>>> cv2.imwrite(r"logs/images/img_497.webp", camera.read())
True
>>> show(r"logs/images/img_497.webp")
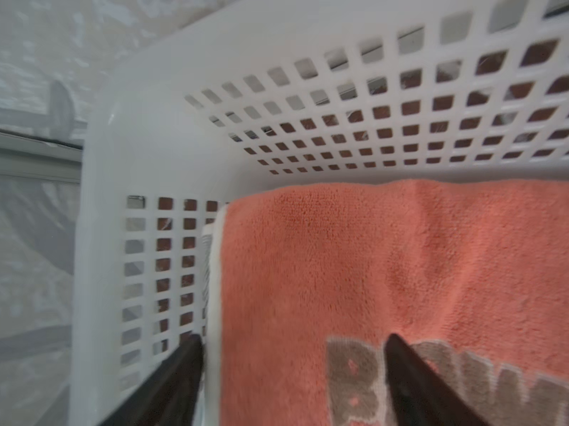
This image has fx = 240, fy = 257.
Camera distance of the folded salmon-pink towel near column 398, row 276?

approximately 0.12 meters

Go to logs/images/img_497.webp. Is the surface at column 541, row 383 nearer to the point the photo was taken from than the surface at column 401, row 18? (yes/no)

no

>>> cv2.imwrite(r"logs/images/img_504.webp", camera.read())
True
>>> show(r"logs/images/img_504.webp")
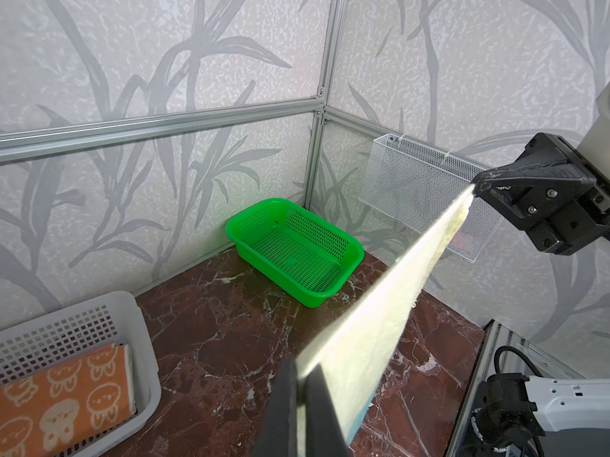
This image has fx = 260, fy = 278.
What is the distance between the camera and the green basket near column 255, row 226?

approximately 0.87 meters

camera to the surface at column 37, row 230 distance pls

approximately 0.48 meters

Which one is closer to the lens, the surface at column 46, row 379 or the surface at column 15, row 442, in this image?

the surface at column 15, row 442

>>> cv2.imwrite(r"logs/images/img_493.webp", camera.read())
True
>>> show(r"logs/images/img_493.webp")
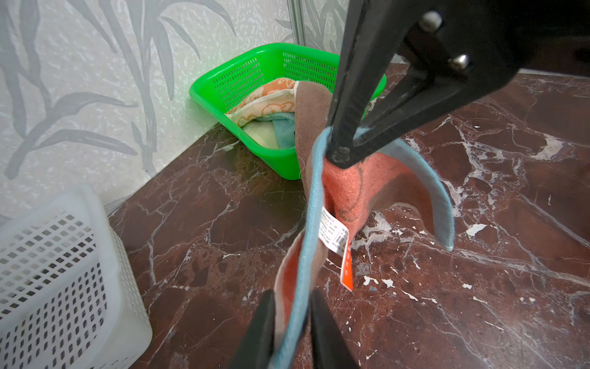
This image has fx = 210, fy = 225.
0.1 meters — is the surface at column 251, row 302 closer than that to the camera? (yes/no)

no

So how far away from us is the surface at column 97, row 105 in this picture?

approximately 0.38 meters

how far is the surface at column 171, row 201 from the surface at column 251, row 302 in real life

approximately 0.25 meters

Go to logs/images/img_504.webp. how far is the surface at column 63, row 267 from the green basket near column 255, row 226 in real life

approximately 0.47 meters

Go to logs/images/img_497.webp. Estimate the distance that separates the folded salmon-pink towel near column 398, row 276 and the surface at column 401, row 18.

approximately 0.11 meters

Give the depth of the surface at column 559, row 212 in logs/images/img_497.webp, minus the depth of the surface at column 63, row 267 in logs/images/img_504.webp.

-0.45 meters

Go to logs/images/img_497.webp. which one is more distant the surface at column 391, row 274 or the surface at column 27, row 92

the surface at column 27, row 92

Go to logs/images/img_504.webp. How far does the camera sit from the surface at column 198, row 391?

approximately 0.53 meters

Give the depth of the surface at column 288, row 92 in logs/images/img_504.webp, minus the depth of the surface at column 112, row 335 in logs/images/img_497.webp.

0.66 meters

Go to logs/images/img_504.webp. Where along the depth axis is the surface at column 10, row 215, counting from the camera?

approximately 0.45 meters

